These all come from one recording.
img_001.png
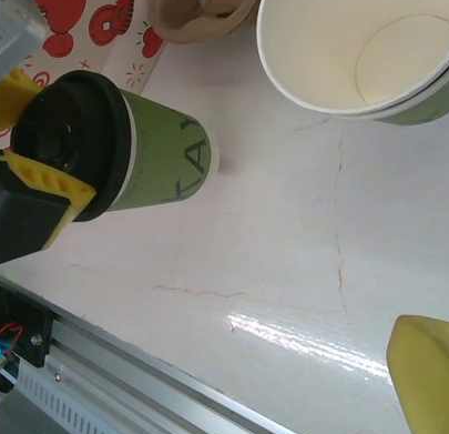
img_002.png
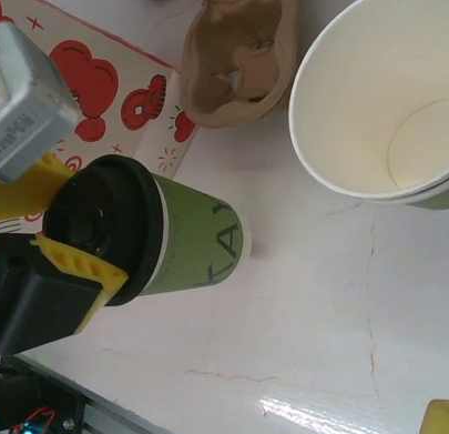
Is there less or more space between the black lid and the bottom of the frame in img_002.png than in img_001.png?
less
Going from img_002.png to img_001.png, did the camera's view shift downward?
yes
